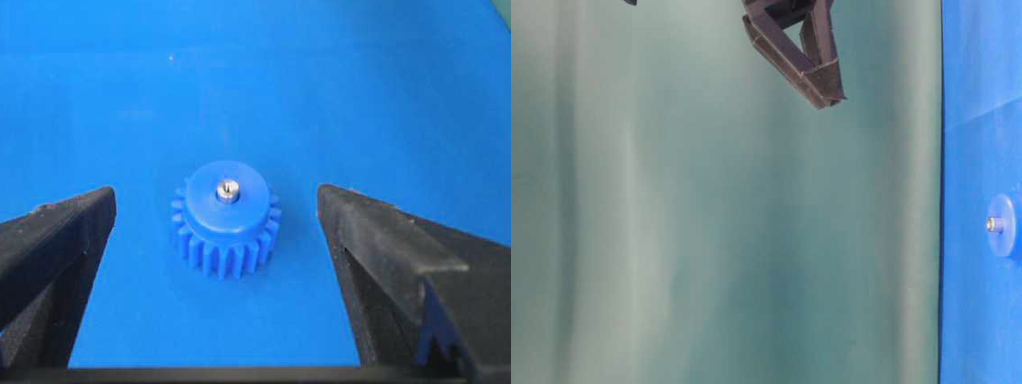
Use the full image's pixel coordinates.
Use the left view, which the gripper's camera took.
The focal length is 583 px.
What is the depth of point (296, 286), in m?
0.348
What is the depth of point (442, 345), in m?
0.086
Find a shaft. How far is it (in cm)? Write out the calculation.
Pixel: (227, 188)
Edge pixels: (216, 191), (239, 191)
Size in pixels = 239 - 216 = 23 px
Physical size ≈ 1.3 cm
Depth = focal length × physical size / size in pixels = 583 × 1.3 / 23 = 33.0 cm
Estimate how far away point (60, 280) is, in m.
0.128
